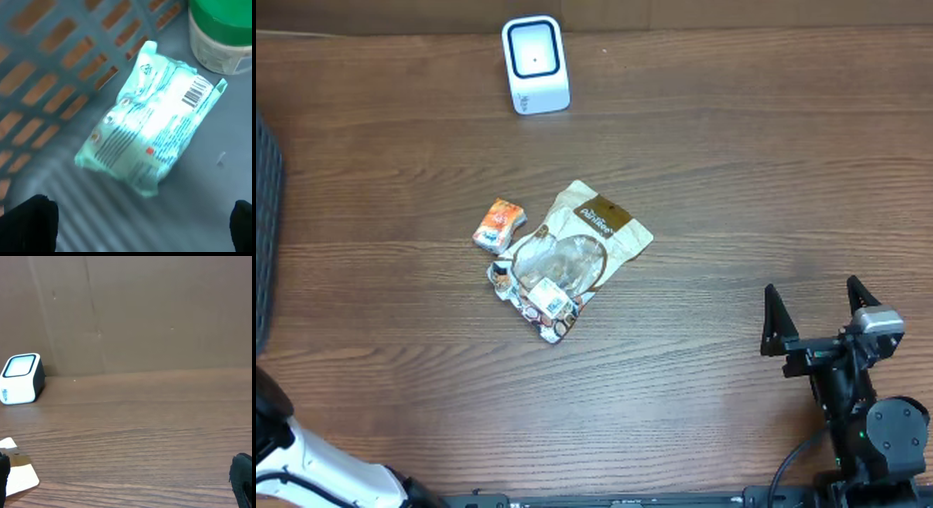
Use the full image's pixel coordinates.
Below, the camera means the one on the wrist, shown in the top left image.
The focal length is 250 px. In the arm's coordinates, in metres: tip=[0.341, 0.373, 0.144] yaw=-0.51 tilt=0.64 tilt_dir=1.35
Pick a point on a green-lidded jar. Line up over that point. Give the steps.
Green-lidded jar: pixel (245, 21)
Spot straight below the gripper: (171, 183)
Gap right in the image ≈ 0.051 m
Gap up in the image ≈ 0.096 m
Image right, in the arm's axes = (cos(yaw), sin(yaw)) = (cos(-0.51), sin(-0.51)) = (0.873, -0.488)
Image up, in the arm's axes = (-sin(yaw), cos(yaw)) = (0.488, 0.873)
Move = gap right * image right + gap up * image up = 0.051 * (0.873, -0.488) + 0.096 * (0.488, 0.873) = (0.091, 0.059) m
New position = tip + move = (0.341, 0.373) + (0.091, 0.059) = (0.432, 0.432) m
Length of the move = sqrt(0.091^2 + 0.059^2) = 0.108 m
Lined up before moving (within 0.02 m)? 0.108 >= 0.02, so no
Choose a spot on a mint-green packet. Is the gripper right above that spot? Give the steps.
Mint-green packet: pixel (153, 126)
Spot straight below the gripper: (171, 183)
Gap right in the image ≈ -0.012 m
Gap up in the image ≈ 0.047 m
Image right, in the arm's axes = (cos(yaw), sin(yaw)) = (cos(-0.51), sin(-0.51)) = (0.873, -0.488)
Image up, in the arm's axes = (-sin(yaw), cos(yaw)) = (0.488, 0.873)
Move = gap right * image right + gap up * image up = -0.012 * (0.873, -0.488) + 0.047 * (0.488, 0.873) = (0.012, 0.047) m
New position = tip + move = (0.341, 0.373) + (0.012, 0.047) = (0.353, 0.420) m
Length of the move = sqrt(0.012^2 + 0.047^2) = 0.049 m
Lined up (within 0.02 m)? 0.049 >= 0.02, so no
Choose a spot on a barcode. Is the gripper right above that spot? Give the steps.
Barcode: pixel (194, 95)
Spot straight below the gripper: (171, 183)
Gap right in the image ≈ 0.021 m
Gap up in the image ≈ 0.070 m
Image right, in the arm's axes = (cos(yaw), sin(yaw)) = (cos(-0.51), sin(-0.51)) = (0.873, -0.488)
Image up, in the arm's axes = (-sin(yaw), cos(yaw)) = (0.488, 0.873)
Move = gap right * image right + gap up * image up = 0.021 * (0.873, -0.488) + 0.070 * (0.488, 0.873) = (0.052, 0.051) m
New position = tip + move = (0.341, 0.373) + (0.052, 0.051) = (0.393, 0.424) m
Length of the move = sqrt(0.052^2 + 0.051^2) = 0.073 m
Lined up (within 0.02 m)? 0.073 >= 0.02, so no
